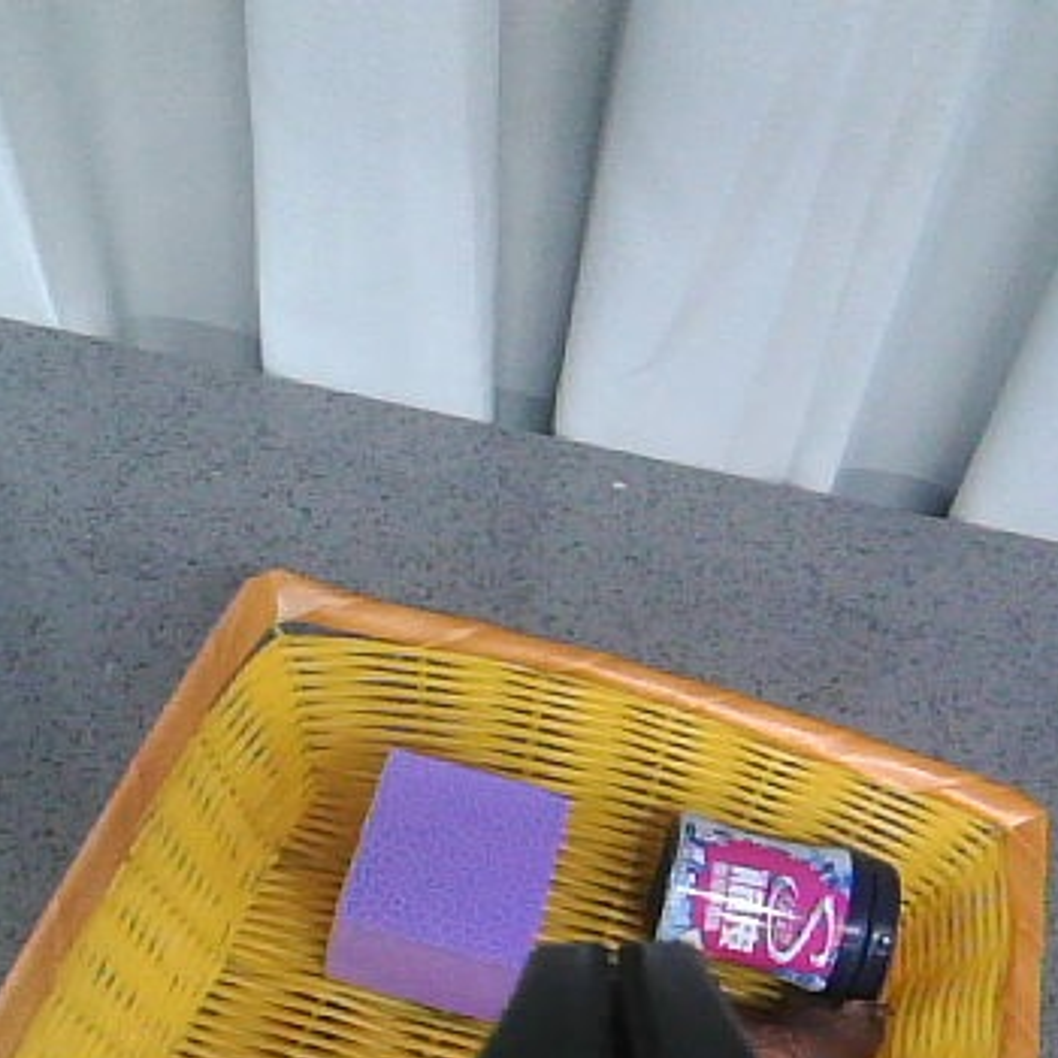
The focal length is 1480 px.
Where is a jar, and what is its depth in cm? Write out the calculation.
Position in the image: (799, 914)
Edges: (659, 877), (896, 936)
Size in pixels = √((896 − 659)² + (936 − 877)²) = 244 px
Real size ≈ 8.0 cm
Distance from the camera = focal length × real size ÷ size in pixels = 1480 × 8.0 ÷ 244 = 48.5 cm
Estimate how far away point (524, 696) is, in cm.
50.9
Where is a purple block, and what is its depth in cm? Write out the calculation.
Position in the image: (445, 899)
Edges: (415, 998), (482, 772)
Size in pixels = √((482 − 415)² + (998 − 772)²) = 236 px
Real size ≈ 7.3 cm
Distance from the camera = focal length × real size ÷ size in pixels = 1480 × 7.3 ÷ 236 = 45.8 cm
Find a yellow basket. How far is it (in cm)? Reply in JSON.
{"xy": [161, 989], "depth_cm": 45.5}
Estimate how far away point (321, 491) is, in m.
0.610
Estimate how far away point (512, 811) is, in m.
0.467
